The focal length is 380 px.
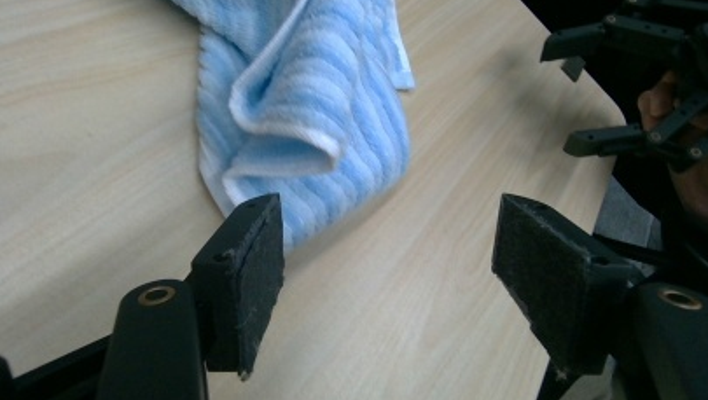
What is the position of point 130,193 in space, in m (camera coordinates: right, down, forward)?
(-0.090, -0.003, 0.153)

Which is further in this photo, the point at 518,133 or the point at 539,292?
the point at 518,133

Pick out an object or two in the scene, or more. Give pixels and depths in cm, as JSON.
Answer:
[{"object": "crumpled blue-and-white striped towel", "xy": [310, 93], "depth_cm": 13.1}]

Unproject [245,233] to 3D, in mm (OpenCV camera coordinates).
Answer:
(-23, 7, 80)

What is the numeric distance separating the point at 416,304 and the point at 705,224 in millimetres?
268

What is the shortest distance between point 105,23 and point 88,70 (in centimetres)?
2.9

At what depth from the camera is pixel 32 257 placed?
0.430 feet

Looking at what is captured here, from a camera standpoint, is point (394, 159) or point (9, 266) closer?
point (9, 266)

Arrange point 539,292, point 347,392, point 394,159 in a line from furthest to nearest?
point 394,159
point 347,392
point 539,292

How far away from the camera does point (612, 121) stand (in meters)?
0.37

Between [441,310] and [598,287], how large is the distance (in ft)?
0.45

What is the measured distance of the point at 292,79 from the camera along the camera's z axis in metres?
0.14

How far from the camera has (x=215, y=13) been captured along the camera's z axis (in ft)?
0.58

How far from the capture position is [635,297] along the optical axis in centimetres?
6.3

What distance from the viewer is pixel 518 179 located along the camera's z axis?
27.2 centimetres

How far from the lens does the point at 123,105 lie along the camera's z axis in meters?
0.17

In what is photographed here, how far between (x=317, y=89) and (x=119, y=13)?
123 millimetres

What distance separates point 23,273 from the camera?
0.422 feet
